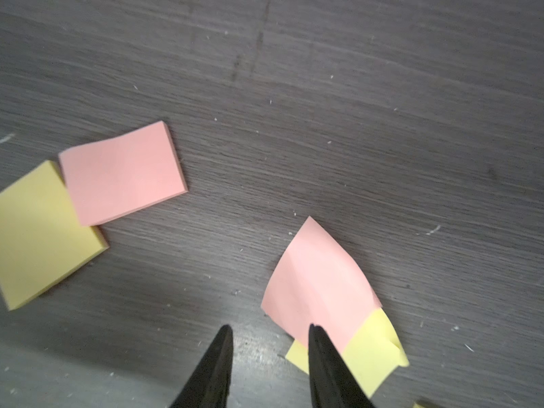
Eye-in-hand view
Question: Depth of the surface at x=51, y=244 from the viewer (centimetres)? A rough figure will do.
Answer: Around 17 cm

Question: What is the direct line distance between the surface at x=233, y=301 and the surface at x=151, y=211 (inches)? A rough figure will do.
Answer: Around 4 in

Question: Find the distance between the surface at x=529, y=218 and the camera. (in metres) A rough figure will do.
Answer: Around 0.17 m

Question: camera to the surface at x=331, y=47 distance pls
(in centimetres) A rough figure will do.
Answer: Around 18 cm

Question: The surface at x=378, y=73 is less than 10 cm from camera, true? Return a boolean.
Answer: False

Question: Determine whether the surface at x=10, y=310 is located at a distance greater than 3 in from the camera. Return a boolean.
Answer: True

